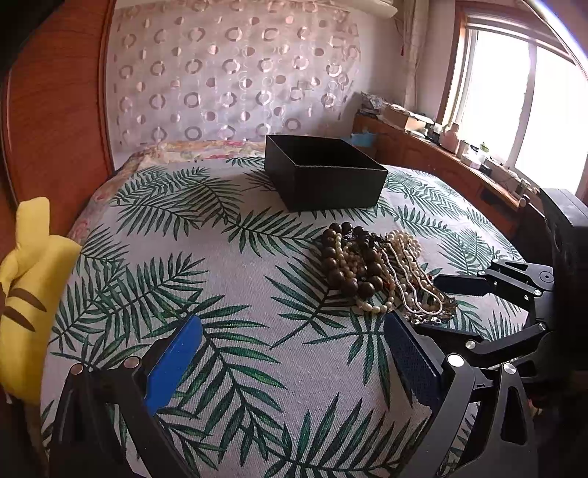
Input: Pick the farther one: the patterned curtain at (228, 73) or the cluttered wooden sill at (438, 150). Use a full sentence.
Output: Comparing the cluttered wooden sill at (438, 150) and the patterned curtain at (228, 73), the more distant object is the patterned curtain.
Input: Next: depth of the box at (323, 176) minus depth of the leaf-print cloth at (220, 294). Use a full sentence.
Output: Depth-wise, the box at (323, 176) exceeds the leaf-print cloth at (220, 294) by 7.1 centimetres.
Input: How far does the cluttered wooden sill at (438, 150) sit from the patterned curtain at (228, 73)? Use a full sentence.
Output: The 3D distance between the patterned curtain at (228, 73) and the cluttered wooden sill at (438, 150) comes to 176.8 centimetres.
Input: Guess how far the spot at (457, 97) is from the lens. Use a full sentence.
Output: The distance from the camera to the spot at (457, 97) is 126.3 centimetres.
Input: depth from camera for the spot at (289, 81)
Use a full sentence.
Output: The range from the camera to the spot at (289, 81) is 161.6 centimetres.
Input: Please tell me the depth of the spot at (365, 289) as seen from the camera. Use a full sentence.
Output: The distance between the lens and the spot at (365, 289) is 16.9 centimetres.
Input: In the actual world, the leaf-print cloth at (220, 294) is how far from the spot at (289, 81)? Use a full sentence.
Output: The vector from the leaf-print cloth at (220, 294) to the spot at (289, 81) has a length of 212.9 centimetres.
